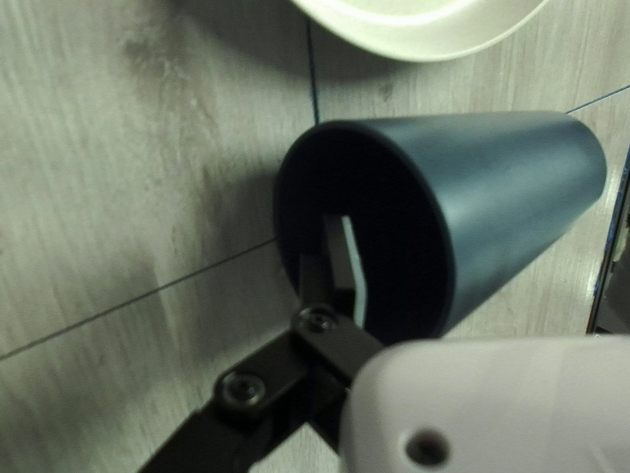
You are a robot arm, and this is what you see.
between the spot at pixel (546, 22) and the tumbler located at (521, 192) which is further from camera spot at pixel (546, 22)
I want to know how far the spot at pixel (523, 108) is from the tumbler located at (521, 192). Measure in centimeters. 15.1
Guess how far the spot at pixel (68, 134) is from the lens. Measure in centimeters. 14.5
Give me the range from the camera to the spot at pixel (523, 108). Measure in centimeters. 28.7
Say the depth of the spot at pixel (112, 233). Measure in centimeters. 16.4
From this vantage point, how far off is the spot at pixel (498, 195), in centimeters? 15.0
